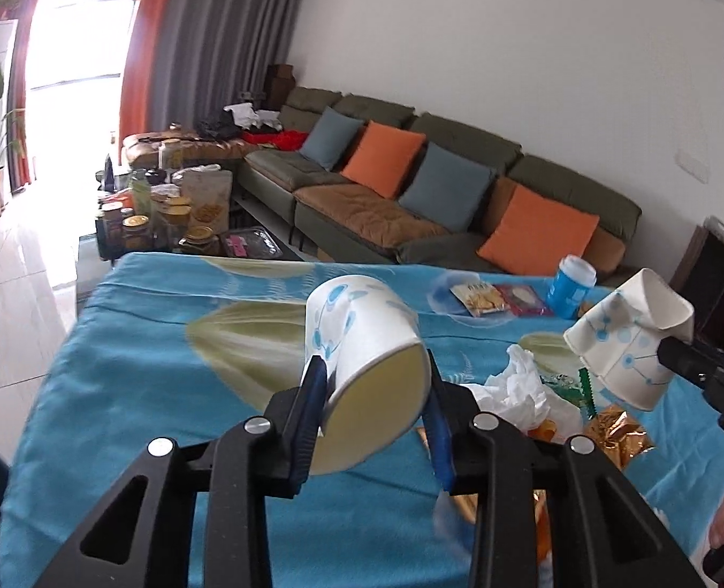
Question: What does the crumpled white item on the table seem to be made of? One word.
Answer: Paper

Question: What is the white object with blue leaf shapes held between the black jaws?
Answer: It is a paper cup.

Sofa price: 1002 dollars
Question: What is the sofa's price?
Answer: 1002 dollars

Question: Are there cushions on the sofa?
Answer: Yes, there are cushions on the sofa.

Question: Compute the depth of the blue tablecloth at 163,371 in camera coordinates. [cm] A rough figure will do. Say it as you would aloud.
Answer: Nineteen centimetres.

